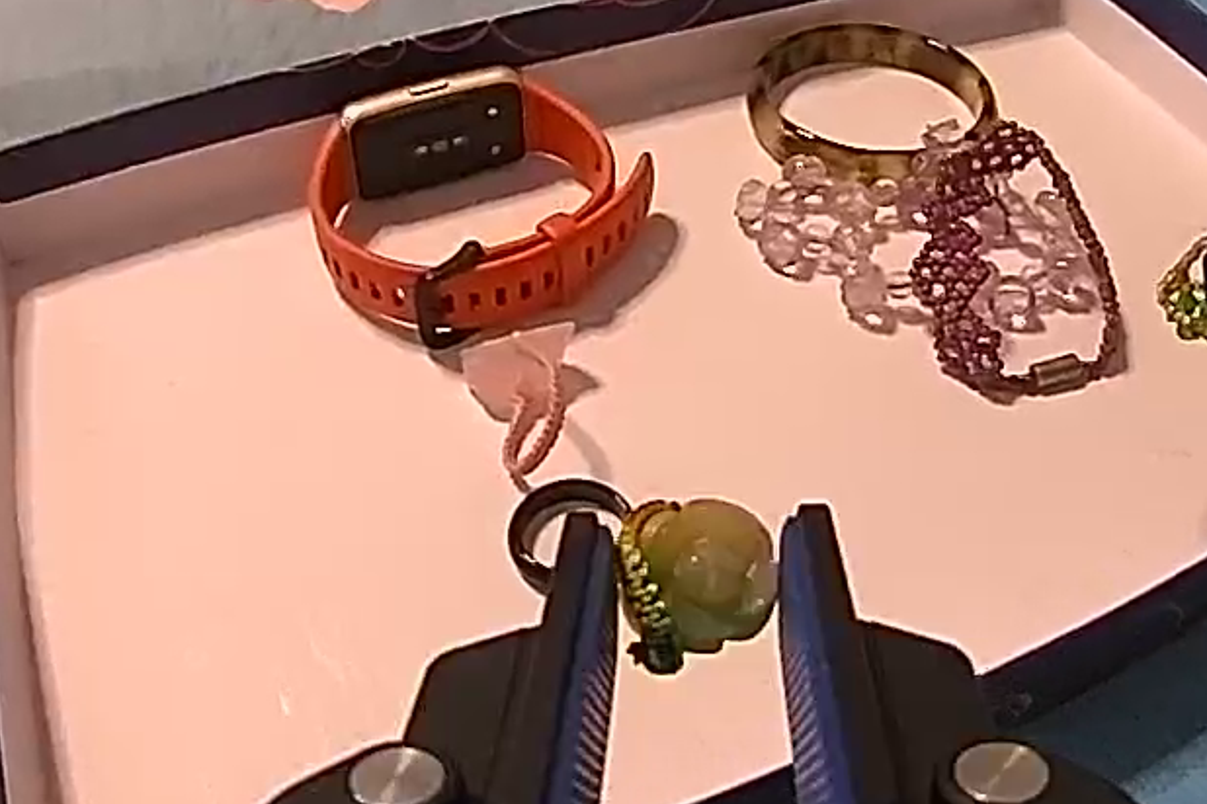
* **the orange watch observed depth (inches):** 11
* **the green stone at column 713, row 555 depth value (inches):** 5
